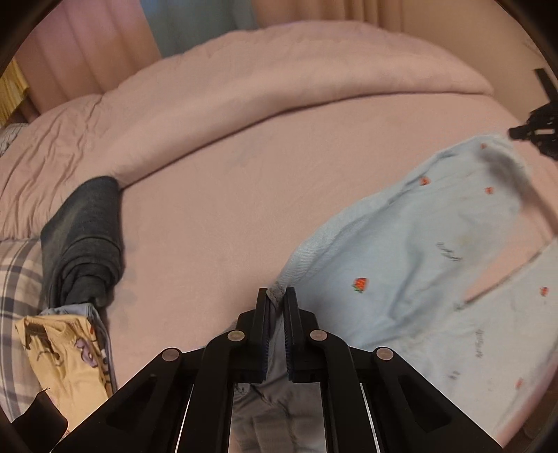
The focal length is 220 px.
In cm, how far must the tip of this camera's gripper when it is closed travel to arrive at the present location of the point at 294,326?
5.1

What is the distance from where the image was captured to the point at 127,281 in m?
0.234

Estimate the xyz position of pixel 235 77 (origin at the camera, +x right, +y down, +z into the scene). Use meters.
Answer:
(-0.077, -0.294, 0.306)

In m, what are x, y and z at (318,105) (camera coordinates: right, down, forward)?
(0.076, -0.253, 0.346)

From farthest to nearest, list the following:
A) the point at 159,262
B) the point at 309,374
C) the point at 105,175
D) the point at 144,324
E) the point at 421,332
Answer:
the point at 105,175, the point at 159,262, the point at 144,324, the point at 421,332, the point at 309,374

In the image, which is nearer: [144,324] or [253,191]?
[144,324]

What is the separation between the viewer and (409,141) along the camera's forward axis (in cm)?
26.8

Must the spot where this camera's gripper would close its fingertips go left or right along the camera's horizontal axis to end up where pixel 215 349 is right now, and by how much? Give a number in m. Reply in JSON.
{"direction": "left", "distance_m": 0.021}

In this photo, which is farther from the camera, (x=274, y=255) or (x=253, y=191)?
(x=253, y=191)

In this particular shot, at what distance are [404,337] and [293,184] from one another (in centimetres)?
20.6

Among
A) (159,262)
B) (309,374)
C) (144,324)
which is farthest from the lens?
(159,262)

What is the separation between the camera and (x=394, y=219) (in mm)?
169

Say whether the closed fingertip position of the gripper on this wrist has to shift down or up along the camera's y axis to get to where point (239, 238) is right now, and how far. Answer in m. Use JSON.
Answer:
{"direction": "up", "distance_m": 0.036}

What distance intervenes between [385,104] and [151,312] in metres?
0.513

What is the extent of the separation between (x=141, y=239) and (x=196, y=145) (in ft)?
0.593

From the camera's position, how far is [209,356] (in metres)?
0.062

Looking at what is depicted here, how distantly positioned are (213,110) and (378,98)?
0.322 metres

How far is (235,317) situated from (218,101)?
1.048 feet

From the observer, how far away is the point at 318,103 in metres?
0.339

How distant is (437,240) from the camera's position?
0.151m

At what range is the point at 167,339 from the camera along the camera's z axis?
0.190 metres

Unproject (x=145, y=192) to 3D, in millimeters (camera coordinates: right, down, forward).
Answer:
(-224, -79, 310)

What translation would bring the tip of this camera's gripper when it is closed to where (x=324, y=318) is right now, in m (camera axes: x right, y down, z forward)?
(0.033, 0.021, 0.013)

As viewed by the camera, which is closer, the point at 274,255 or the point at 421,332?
the point at 421,332

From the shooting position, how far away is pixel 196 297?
210mm

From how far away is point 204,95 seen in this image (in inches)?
11.56

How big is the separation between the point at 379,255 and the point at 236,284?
136 mm
